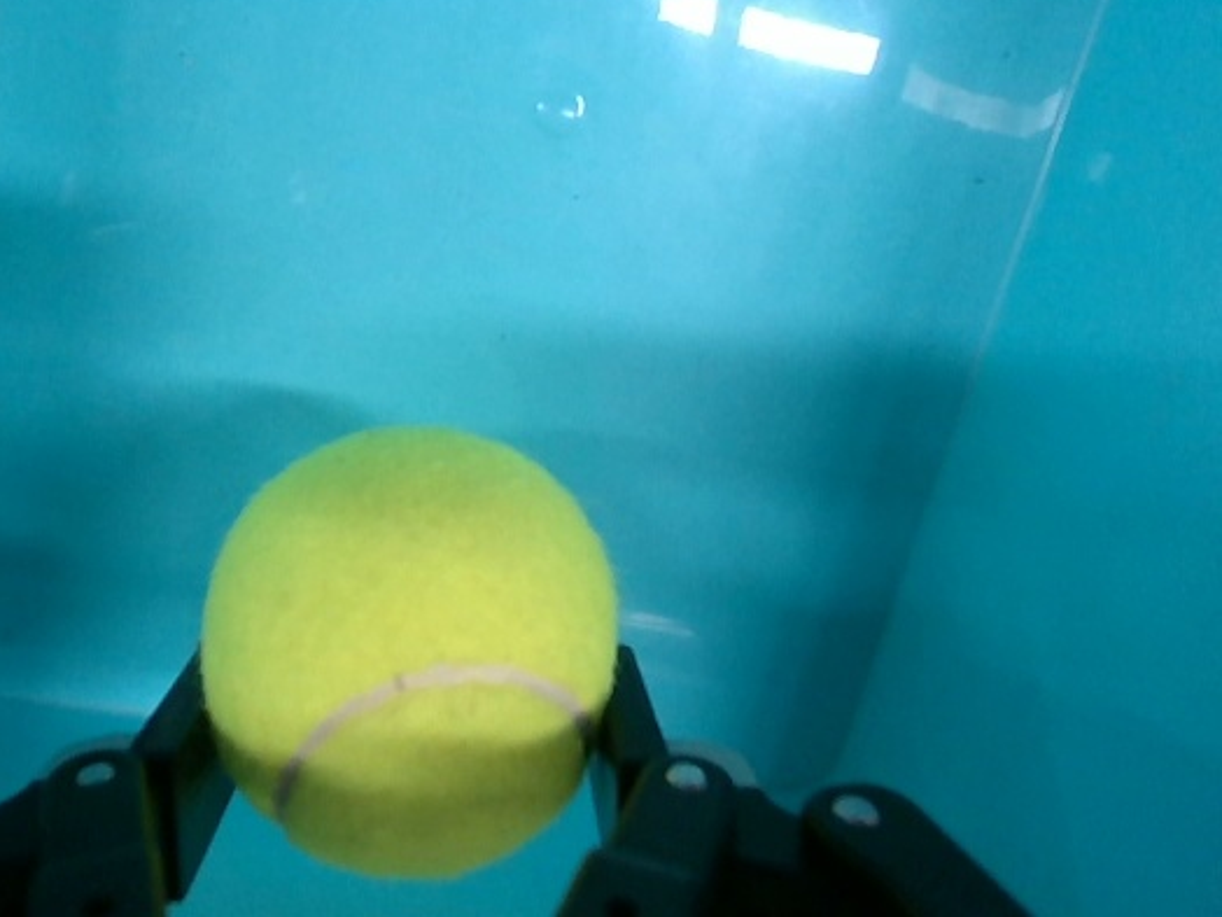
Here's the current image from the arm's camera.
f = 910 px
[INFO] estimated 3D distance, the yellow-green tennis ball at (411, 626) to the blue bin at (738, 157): 12.2 cm
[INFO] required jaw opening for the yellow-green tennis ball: 6.1 cm
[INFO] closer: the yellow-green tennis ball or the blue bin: The yellow-green tennis ball
